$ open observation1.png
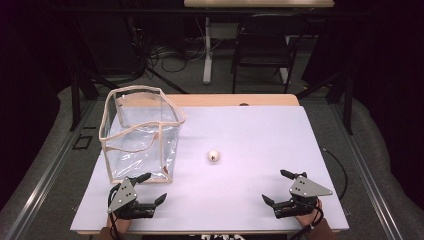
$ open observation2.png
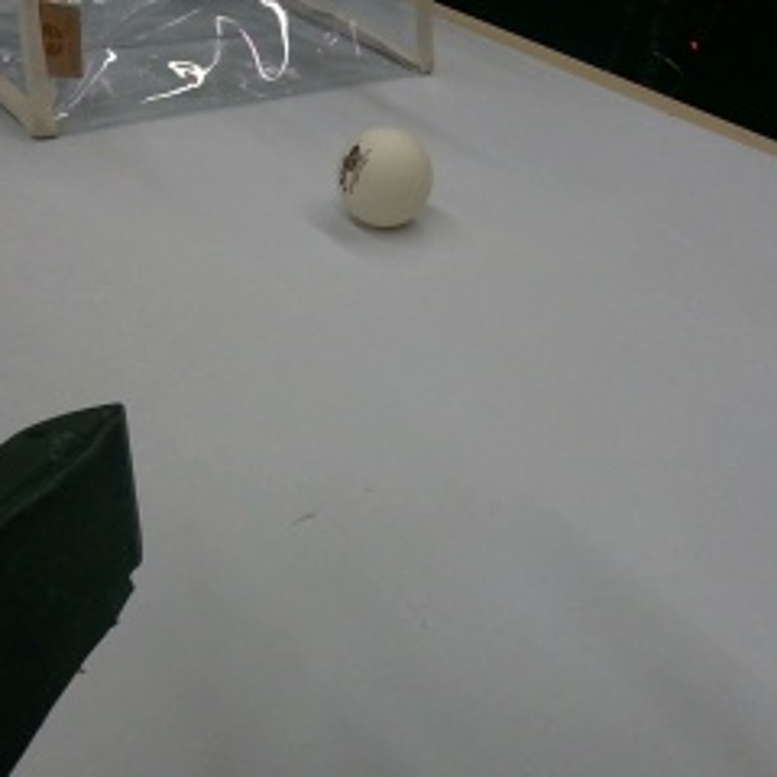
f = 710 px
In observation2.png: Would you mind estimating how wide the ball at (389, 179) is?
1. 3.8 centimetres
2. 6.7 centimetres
1. 3.8 centimetres

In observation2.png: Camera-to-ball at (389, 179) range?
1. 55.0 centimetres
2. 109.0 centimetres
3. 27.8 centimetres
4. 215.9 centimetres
3. 27.8 centimetres

